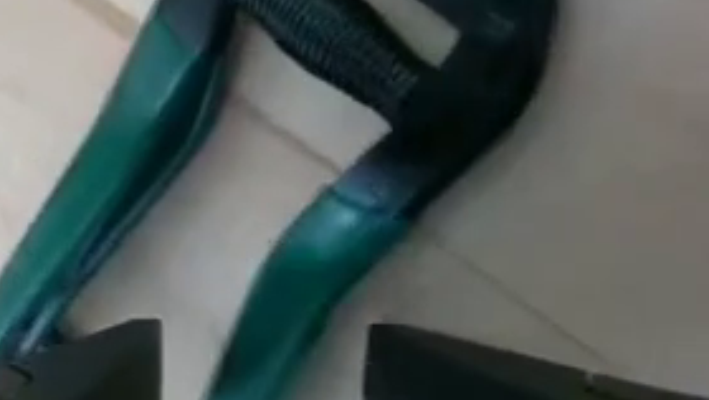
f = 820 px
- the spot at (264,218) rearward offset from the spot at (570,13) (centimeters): 2.1
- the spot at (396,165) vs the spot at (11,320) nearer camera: spot at (396,165)
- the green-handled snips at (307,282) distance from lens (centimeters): 10.6
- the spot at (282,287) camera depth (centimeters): 10.8
